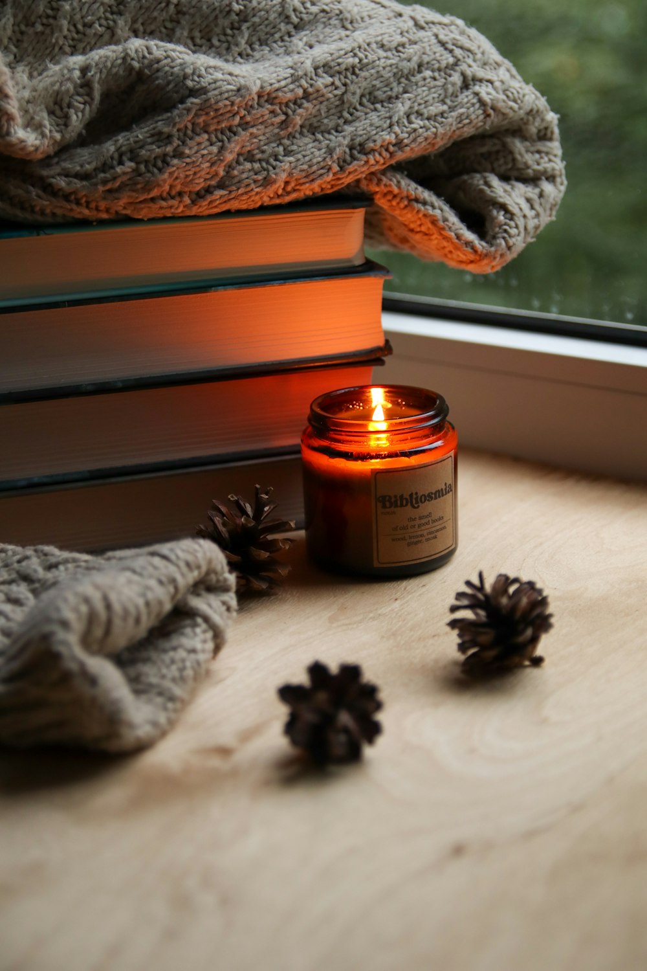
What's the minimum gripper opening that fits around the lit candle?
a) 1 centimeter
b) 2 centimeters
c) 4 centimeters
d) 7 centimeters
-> d
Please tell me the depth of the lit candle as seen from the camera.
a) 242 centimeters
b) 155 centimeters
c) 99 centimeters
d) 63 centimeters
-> d
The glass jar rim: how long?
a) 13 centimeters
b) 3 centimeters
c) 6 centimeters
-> c
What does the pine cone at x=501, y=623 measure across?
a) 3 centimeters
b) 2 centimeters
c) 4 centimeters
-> c
